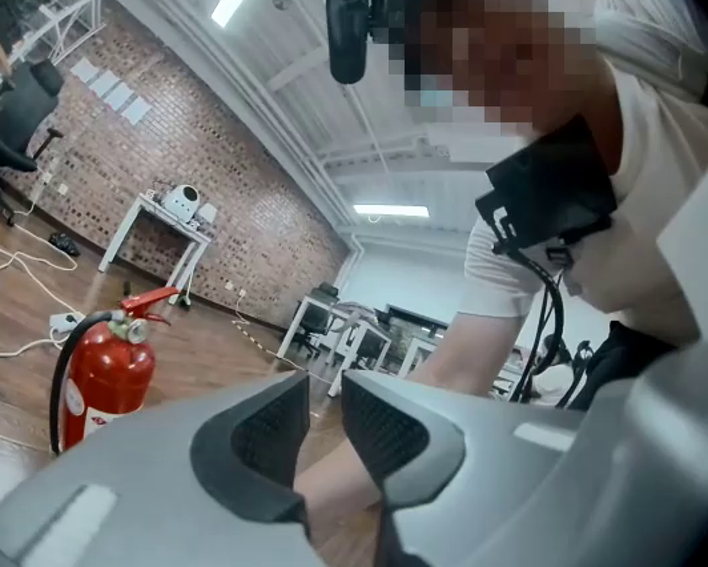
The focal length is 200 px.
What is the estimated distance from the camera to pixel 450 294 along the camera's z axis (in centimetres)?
311.7

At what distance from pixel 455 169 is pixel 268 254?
250.4 centimetres

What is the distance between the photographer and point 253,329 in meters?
2.262

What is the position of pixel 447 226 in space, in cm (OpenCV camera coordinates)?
(153.0, -90.8, 306.7)

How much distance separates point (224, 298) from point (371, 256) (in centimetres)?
268.1

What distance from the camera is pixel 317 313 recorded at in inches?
100.46

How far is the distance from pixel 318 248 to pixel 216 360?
2.681 m

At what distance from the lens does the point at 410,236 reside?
3097 millimetres

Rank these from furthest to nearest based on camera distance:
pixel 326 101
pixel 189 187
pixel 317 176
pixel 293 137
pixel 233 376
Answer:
pixel 317 176 > pixel 293 137 > pixel 326 101 > pixel 189 187 > pixel 233 376

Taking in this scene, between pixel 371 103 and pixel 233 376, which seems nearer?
pixel 233 376

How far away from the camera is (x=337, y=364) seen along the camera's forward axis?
106.34 inches

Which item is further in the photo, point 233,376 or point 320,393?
point 320,393

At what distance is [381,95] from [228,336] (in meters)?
2.717

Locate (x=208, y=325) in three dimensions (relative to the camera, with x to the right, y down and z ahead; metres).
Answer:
(-1.233, 0.367, 1.445)

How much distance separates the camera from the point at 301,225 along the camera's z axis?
2993mm

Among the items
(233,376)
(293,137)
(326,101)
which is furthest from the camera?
(293,137)

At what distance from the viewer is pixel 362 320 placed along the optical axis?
59.88 inches

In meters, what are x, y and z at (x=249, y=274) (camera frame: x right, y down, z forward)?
(-1.378, -0.111, 2.445)

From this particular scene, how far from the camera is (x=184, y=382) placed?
24.12 inches

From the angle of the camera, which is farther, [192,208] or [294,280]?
[294,280]

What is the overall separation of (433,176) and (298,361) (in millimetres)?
2435

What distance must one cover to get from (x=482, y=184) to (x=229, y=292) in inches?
132.37

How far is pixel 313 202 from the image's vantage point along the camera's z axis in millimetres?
3075
